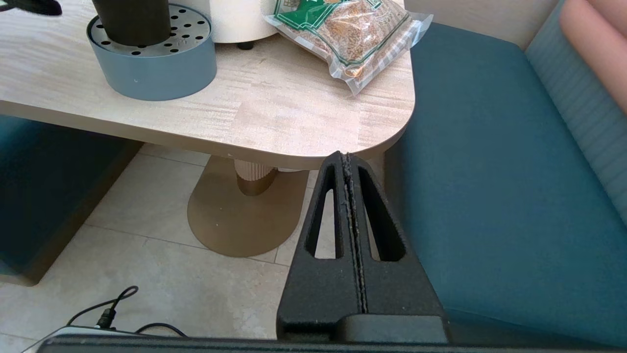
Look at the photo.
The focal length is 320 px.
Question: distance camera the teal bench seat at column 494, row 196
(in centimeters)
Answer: Maybe 70.8 cm.

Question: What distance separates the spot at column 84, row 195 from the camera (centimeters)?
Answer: It's 92.9 cm away.

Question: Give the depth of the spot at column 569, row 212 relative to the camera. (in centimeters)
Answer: Around 70.9 cm.

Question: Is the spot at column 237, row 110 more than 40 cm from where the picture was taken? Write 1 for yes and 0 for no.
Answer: 0

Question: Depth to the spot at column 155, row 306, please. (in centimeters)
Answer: Estimated at 86.8 cm.

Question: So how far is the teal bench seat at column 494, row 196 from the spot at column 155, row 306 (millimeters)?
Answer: About 915 mm apart.

